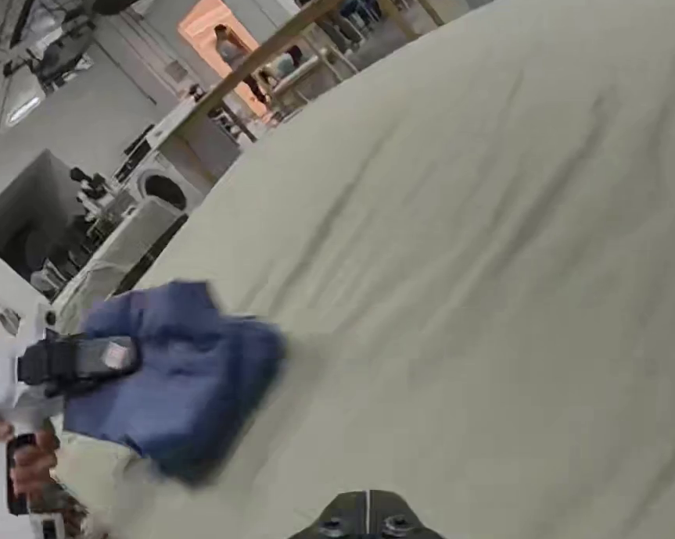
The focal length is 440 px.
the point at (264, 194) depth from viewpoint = 786mm
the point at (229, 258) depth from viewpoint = 641mm
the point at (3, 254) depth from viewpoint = 5761mm
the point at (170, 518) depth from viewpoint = 291mm
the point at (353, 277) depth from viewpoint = 353mm
